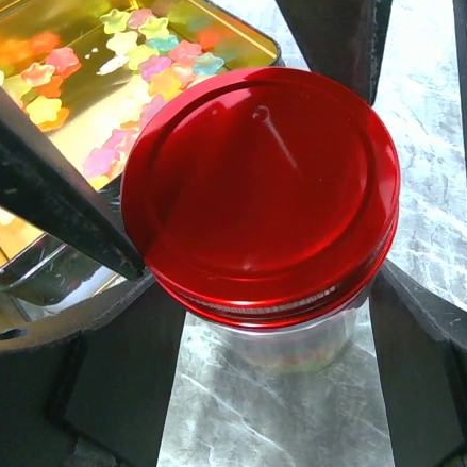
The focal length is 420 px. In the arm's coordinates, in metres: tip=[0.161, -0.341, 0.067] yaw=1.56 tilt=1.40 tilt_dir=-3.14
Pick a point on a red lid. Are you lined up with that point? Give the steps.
Red lid: at (262, 180)
Going straight down, the gripper lands at: (280, 263)
Error right in the image ~ 0.003 m
Error up in the image ~ -0.008 m (measured in the arm's xy plane; from this camera angle, the point appears above the landing spot)
Image right, in the arm's axes = (cos(yaw), sin(yaw)) = (cos(1.56), sin(1.56)) = (0.011, 1.000)
Image up, in the arm's axes = (-sin(yaw), cos(yaw)) = (-1.000, 0.011)
Move = error right * image right + error up * image up = 0.003 * (0.011, 1.000) + (-0.008) * (-1.000, 0.011) = (0.008, 0.003) m
New position = tip + move = (0.161, -0.341) + (0.008, 0.003) = (0.169, -0.338) m
Length of the move = sqrt(0.008**2 + 0.003**2) = 0.009 m
Lined up (within 0.02 m)? 0.009 < 0.02, so yes
